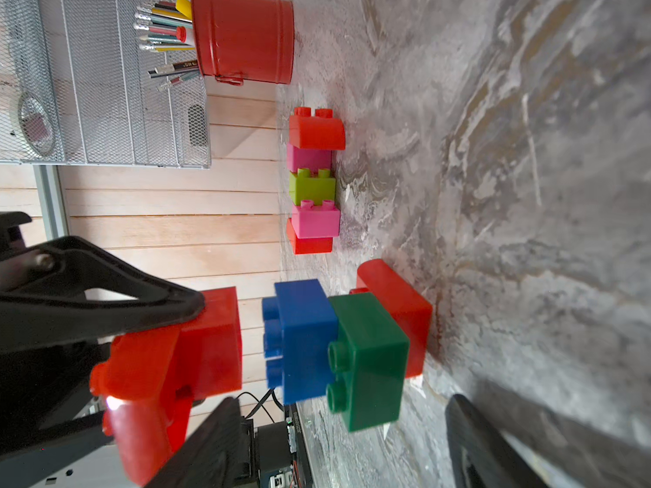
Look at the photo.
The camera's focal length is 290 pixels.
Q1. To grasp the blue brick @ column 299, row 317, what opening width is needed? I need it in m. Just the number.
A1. 0.024

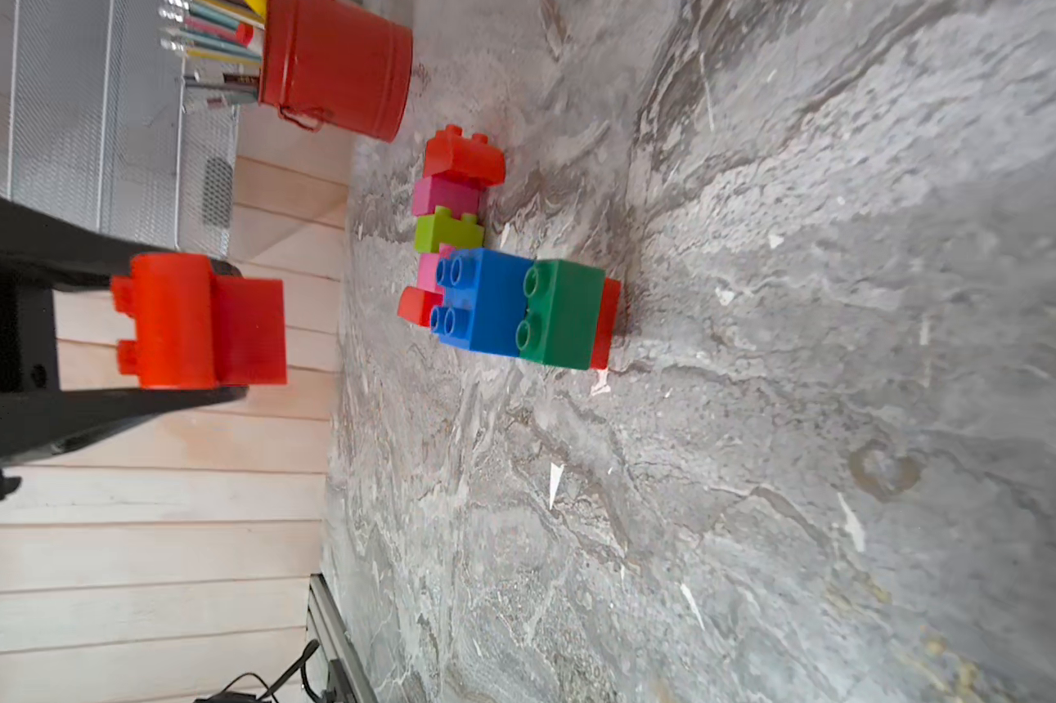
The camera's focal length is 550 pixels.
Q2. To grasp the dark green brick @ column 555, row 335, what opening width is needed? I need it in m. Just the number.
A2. 0.024

